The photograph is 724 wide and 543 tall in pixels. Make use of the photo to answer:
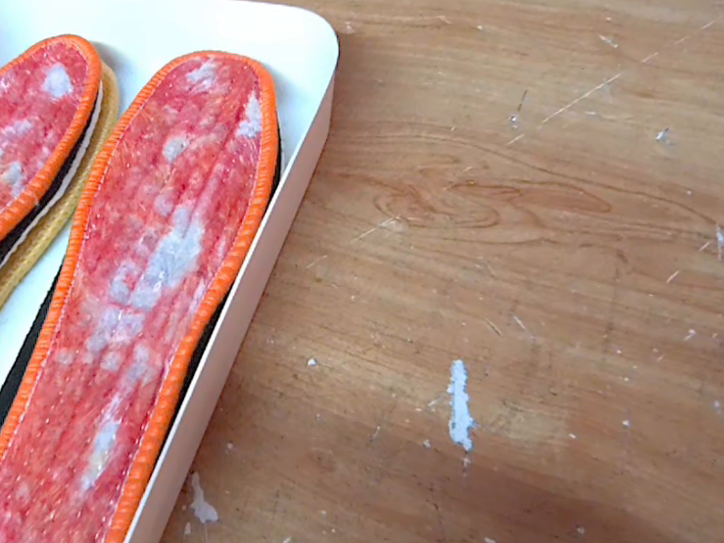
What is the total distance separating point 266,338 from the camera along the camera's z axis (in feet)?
0.787

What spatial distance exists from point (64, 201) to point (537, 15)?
0.725ft

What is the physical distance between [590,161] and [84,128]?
0.202 meters

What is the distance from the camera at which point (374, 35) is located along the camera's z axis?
313mm

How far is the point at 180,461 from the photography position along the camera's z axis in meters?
0.204

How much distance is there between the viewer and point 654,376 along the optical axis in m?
0.232

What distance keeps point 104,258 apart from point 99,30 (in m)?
0.130

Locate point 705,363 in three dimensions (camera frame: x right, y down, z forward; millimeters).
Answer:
(102, 26, 234)

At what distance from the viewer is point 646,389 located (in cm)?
23.0

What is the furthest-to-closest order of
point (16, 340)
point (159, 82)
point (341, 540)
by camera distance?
point (159, 82), point (16, 340), point (341, 540)

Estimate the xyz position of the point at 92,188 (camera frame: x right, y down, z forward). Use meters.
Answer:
(-0.105, -0.030, 0.239)

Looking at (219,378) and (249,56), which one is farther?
(249,56)

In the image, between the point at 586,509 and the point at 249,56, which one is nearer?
the point at 586,509

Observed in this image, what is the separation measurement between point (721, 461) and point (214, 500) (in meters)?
0.151

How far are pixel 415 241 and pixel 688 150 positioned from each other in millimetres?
104

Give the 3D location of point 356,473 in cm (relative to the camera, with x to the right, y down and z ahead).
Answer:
(-0.4, 6.0, 21.8)

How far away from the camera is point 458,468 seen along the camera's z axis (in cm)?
21.9

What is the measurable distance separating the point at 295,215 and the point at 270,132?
0.031 m

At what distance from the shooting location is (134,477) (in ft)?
0.612

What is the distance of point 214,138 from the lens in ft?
0.821

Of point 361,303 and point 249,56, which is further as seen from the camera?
point 249,56

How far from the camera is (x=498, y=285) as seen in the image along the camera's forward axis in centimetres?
24.9

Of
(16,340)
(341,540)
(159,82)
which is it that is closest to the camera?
(341,540)
